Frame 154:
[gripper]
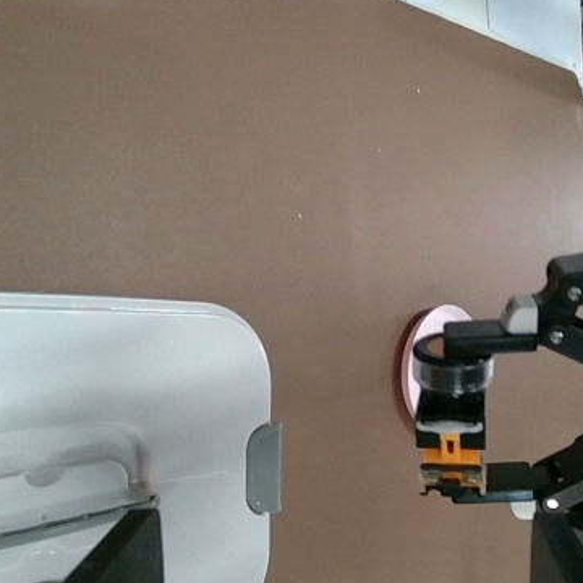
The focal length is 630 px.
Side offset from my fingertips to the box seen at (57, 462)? Roughly 17.2 cm to the left for the box seen at (57, 462).
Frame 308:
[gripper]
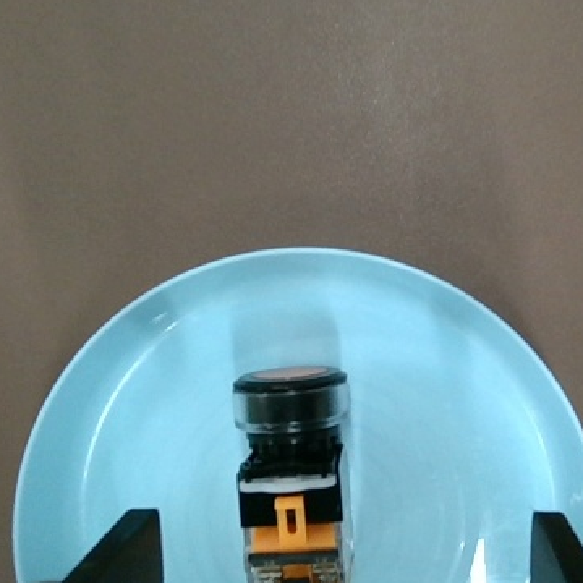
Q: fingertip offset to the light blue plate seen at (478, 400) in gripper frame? Go 4.1 cm to the right, 2.8 cm up and 4.6 cm forward.
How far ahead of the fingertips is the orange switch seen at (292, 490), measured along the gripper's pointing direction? 1.5 cm more.
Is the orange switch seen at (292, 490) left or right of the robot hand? Should be left.
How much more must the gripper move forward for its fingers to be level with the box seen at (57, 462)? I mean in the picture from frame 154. 17.7 cm.
